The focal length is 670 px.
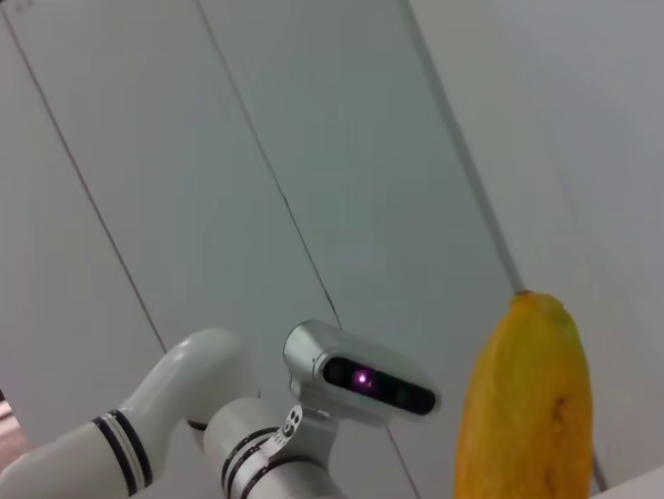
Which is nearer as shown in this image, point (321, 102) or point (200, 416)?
point (200, 416)

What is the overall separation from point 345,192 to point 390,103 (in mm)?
198

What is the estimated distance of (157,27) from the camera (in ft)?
4.437

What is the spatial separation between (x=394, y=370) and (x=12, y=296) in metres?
1.293

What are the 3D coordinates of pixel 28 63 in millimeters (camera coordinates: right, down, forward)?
(-610, -373, 1379)

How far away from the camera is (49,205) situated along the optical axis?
55.74 inches

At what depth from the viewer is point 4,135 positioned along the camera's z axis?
1396 mm

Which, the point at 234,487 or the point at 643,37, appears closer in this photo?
the point at 234,487

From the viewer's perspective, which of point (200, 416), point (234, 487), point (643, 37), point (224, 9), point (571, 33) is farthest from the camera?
point (224, 9)

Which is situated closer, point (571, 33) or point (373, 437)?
point (571, 33)

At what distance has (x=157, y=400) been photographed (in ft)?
1.467

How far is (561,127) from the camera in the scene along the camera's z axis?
2.748 ft

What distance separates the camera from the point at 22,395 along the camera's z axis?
1.477 meters

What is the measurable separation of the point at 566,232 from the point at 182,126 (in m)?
0.795

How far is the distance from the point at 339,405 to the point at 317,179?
1039mm

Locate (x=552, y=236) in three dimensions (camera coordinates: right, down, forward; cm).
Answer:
(34.0, -2.1, 103.5)

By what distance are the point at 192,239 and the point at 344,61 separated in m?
0.480

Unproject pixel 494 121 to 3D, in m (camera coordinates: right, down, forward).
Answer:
(0.260, -0.204, 1.071)

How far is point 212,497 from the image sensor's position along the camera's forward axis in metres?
1.493

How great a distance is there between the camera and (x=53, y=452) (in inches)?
16.41

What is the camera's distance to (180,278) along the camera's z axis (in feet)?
4.686

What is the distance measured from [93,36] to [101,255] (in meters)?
0.441

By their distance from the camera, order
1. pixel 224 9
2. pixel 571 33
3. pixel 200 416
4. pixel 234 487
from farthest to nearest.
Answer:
pixel 224 9
pixel 571 33
pixel 200 416
pixel 234 487
